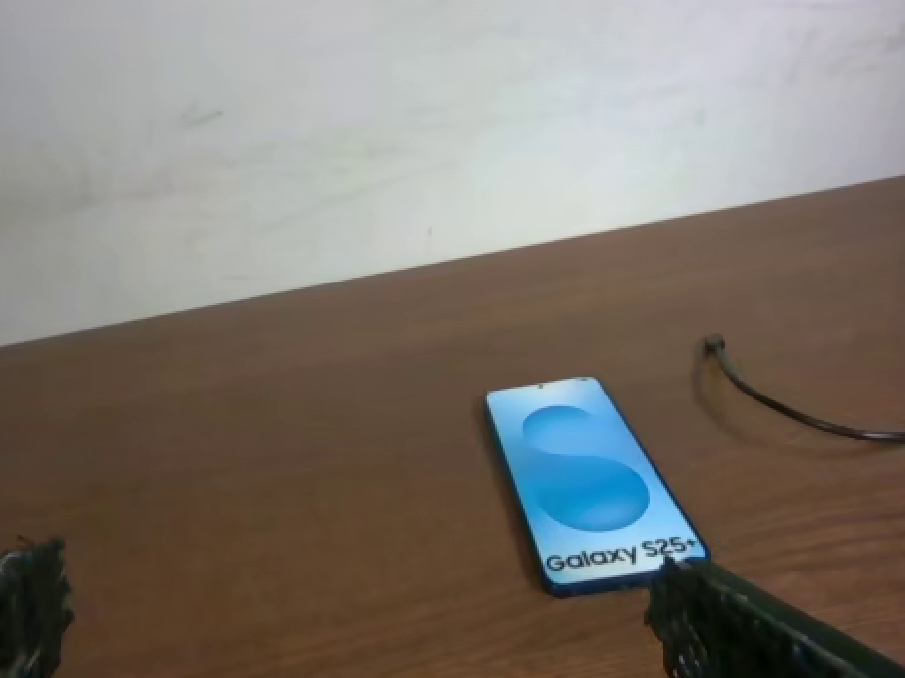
Operator: Hey, how wide's the phone at pixel [606, 522], in inches? Number only.
Robot: 3.0
Operator: Guess how far the phone at pixel [606, 522] is from the lens. Give it in inches. Number only.
Robot: 12.2
